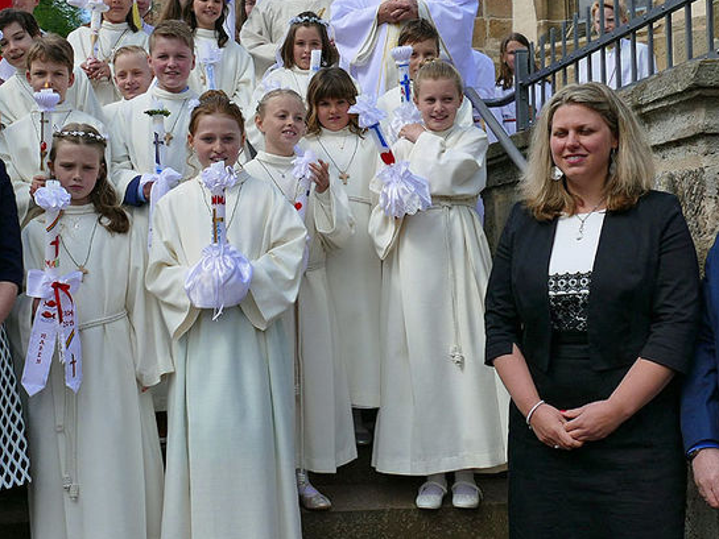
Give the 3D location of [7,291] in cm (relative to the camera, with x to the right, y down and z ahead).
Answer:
(-127, 8, 373)

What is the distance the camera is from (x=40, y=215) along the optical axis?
4.46 m

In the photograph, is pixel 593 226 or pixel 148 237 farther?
pixel 148 237

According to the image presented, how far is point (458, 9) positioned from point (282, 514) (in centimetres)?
369

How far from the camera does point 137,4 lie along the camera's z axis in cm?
779

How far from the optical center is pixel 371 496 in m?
4.83

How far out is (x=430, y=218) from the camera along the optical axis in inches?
194

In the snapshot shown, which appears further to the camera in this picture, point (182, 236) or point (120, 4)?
point (120, 4)

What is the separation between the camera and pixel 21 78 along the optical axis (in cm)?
559

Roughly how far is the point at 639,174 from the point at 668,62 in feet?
2.58

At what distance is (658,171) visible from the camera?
418 cm

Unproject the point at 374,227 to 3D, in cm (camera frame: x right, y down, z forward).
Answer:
(7, -20, 496)

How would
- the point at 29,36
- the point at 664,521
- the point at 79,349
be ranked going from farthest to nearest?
1. the point at 29,36
2. the point at 79,349
3. the point at 664,521

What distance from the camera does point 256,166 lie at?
4814 millimetres

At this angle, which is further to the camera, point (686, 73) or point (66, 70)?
point (66, 70)

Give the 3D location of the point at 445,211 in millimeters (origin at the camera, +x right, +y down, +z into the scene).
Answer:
(394, -270, 4960)

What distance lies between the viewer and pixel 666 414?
11.5 ft

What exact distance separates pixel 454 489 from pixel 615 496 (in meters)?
1.36

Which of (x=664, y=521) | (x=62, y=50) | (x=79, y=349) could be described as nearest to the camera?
(x=664, y=521)

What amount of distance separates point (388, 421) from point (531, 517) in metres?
1.29

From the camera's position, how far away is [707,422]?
11.2ft

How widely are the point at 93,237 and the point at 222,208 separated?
0.58 m

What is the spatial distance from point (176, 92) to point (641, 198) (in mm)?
2810
